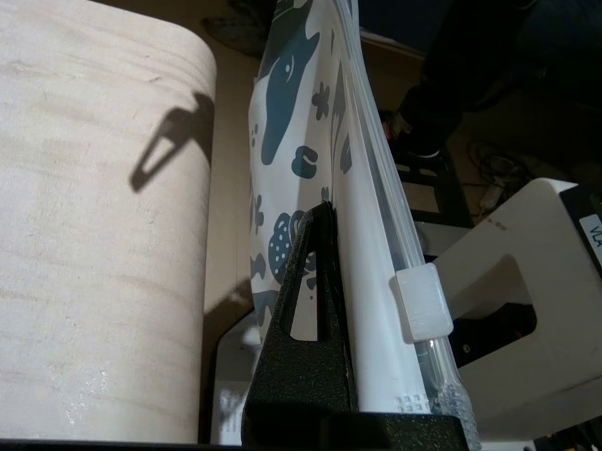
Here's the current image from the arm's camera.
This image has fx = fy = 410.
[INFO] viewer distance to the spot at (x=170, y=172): 9.2 inches.
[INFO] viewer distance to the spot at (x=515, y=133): 68.2 inches.
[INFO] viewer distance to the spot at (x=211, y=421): 25.2 inches.
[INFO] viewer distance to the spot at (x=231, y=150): 49.7 inches.
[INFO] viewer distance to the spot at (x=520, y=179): 62.5 inches.
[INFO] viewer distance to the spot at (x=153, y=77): 10.5 inches.
